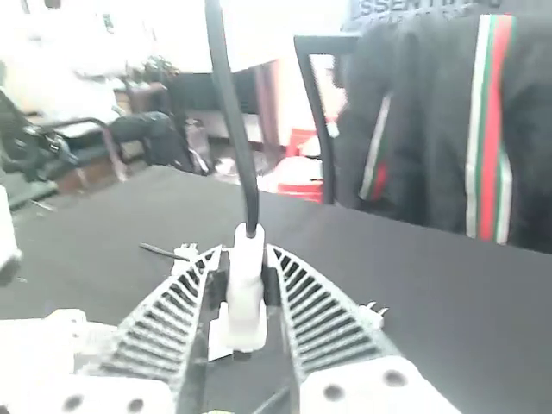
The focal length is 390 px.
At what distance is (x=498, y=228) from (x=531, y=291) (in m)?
0.176

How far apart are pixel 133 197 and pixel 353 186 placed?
1.269 ft

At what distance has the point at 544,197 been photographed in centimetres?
50.6

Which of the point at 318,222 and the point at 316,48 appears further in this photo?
the point at 316,48

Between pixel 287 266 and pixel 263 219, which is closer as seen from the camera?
pixel 287 266

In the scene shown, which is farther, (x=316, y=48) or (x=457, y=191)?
(x=316, y=48)

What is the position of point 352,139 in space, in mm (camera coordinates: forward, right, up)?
(658, 136, 104)

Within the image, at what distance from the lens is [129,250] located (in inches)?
20.82

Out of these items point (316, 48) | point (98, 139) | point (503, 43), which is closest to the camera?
point (503, 43)

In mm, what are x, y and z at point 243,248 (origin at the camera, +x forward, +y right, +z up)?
(120, -8, -15)

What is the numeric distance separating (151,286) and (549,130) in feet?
1.686

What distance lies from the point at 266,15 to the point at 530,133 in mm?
1699

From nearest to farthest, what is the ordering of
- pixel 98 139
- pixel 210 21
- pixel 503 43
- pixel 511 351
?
pixel 210 21, pixel 511 351, pixel 503 43, pixel 98 139

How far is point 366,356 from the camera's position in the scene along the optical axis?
3.33 inches

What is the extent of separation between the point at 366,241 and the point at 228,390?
253 mm

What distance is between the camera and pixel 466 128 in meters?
0.528

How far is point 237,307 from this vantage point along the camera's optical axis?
0.121 m

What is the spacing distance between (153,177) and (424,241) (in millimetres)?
519

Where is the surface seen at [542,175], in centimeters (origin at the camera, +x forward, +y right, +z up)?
(49.7, 34.4, 3.3)

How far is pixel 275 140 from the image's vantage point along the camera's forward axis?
225.9 centimetres

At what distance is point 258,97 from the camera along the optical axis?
2.128 m

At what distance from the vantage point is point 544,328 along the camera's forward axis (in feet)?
1.111

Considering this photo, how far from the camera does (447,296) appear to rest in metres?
0.388
